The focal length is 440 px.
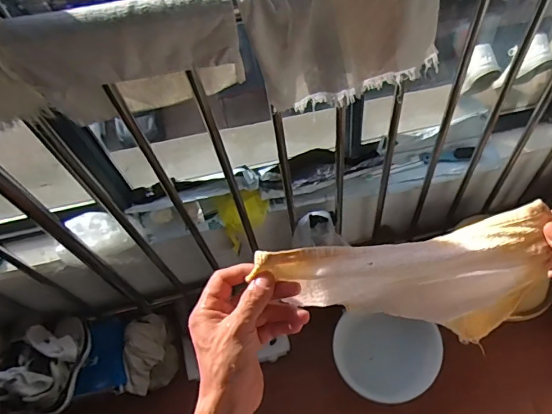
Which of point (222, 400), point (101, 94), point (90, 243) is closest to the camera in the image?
point (222, 400)

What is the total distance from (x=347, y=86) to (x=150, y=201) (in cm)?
66.9

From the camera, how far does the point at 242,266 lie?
45.3cm

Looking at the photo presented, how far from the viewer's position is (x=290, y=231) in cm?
129.3

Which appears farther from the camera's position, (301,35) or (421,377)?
(421,377)

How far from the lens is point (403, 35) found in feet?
2.452

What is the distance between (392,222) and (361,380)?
1.682ft

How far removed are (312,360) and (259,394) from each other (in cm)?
104.8

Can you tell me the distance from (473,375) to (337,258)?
45.09 inches

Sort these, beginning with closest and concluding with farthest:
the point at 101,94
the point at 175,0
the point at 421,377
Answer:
the point at 175,0 → the point at 101,94 → the point at 421,377

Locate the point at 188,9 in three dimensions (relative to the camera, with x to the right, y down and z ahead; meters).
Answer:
(-0.114, -0.271, 0.658)

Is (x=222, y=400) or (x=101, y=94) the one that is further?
(x=101, y=94)

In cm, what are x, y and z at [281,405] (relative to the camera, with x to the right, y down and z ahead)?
(2.0, 62.7, 138.6)

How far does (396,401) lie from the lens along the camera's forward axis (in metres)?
1.283

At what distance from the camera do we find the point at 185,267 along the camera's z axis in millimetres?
1338

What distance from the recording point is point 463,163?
1.253 meters

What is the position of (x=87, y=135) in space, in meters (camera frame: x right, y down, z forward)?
(-0.408, -0.155, 1.080)

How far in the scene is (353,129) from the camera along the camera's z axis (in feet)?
3.926

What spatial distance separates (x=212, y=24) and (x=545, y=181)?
1.192m

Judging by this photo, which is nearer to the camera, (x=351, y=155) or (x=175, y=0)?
(x=175, y=0)

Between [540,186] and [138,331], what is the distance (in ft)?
4.498

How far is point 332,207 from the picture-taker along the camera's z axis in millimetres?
1260

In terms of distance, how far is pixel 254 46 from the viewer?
709mm
